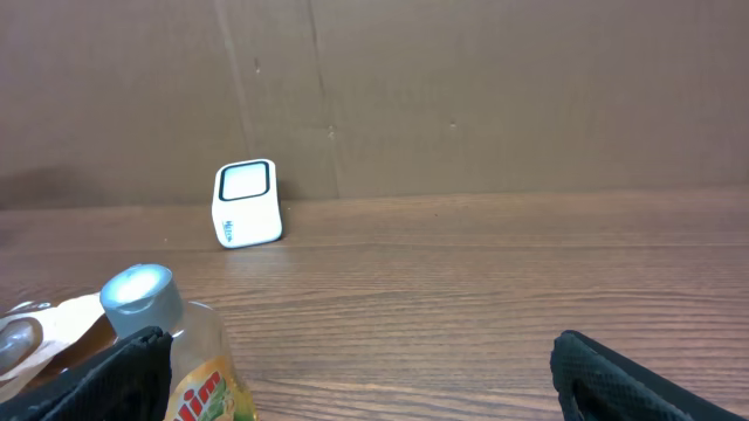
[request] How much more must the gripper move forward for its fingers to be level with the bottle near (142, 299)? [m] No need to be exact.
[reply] 0.07m
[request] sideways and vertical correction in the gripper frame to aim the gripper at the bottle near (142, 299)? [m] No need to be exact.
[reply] Left 0.11m / down 0.04m
